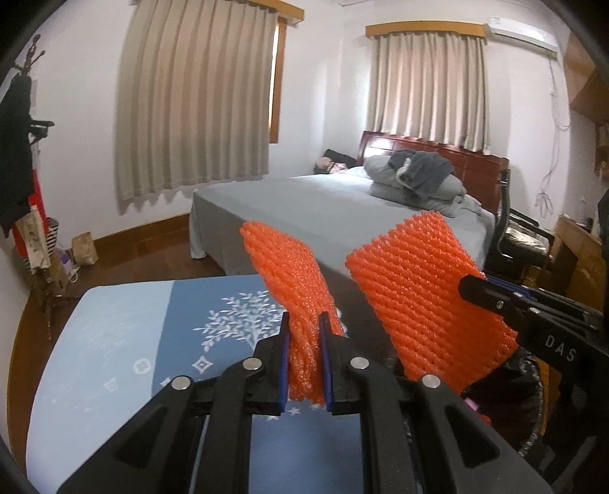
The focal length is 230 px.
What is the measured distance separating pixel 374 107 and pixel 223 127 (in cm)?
174.9

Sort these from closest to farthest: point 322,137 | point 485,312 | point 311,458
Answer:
1. point 485,312
2. point 311,458
3. point 322,137

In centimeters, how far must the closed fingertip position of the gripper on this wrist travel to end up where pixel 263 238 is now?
5.8

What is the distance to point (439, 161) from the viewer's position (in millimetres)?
1263

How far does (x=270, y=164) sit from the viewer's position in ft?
8.007

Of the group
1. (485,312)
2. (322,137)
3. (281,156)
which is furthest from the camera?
(322,137)

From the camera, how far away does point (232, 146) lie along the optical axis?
194.1 centimetres

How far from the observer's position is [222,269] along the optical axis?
152.2 cm

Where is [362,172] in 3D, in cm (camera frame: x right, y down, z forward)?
(61.4, -91.8, 230.0)

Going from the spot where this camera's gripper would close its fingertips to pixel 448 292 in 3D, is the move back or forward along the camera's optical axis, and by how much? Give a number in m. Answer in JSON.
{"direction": "forward", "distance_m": 0.023}

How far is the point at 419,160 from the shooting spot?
1258 millimetres

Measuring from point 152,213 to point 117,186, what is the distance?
1.411 ft

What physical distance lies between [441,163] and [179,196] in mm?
2142

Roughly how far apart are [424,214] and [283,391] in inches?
7.51

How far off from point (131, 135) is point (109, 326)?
177.5 cm

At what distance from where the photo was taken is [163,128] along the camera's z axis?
4.710ft

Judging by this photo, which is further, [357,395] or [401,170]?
[401,170]

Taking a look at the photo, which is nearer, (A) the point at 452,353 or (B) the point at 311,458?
(A) the point at 452,353

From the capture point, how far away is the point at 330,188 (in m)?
1.694

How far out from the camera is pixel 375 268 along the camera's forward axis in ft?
0.620

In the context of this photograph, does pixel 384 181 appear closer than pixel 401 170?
No

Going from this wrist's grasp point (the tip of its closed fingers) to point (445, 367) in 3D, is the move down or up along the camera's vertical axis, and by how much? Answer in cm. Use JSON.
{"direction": "down", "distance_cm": 4.6}

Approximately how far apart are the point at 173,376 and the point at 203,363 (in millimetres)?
53

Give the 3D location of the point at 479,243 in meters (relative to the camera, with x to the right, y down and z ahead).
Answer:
(0.953, -0.082, 1.001)

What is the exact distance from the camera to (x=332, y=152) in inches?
111.29

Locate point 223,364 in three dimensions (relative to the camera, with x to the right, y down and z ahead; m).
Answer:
(-0.118, 0.156, 0.303)

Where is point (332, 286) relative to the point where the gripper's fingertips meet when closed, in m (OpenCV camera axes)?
(0.090, 0.053, 0.611)
